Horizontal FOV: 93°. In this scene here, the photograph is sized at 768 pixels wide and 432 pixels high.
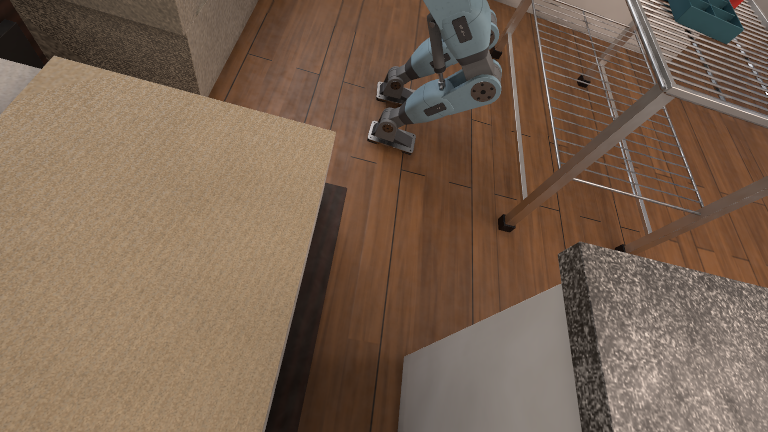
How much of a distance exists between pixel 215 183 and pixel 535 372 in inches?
29.39

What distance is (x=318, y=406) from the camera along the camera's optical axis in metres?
1.163

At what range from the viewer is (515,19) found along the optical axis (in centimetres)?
210.9

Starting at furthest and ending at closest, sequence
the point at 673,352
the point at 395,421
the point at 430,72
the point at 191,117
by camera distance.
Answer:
the point at 430,72 > the point at 395,421 > the point at 191,117 > the point at 673,352

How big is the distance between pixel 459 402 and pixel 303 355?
1.446 feet

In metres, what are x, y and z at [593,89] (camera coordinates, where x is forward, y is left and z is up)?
(2.455, -1.409, 0.851)

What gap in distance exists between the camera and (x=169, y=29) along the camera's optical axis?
1257mm

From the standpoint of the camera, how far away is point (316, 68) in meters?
1.875

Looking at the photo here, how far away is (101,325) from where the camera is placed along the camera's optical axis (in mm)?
643

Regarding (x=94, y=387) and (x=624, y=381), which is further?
(x=94, y=387)

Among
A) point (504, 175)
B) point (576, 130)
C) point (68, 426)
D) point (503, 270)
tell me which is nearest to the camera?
point (68, 426)

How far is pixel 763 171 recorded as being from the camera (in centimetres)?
251.9

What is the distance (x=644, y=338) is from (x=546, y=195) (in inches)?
40.46

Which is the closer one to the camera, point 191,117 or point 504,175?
point 191,117

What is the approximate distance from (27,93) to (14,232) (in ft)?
1.144

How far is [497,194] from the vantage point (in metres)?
1.786

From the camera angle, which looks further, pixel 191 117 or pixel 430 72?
pixel 430 72

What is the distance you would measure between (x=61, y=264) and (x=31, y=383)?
20.1cm

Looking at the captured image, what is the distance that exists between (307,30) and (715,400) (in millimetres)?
2147

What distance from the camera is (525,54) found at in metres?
2.443

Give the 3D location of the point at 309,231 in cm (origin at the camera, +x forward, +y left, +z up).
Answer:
(82.9, 16.9, -3.5)

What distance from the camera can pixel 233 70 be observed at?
67.97 inches

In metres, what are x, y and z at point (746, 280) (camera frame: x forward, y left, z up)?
(1.954, -1.941, -0.345)
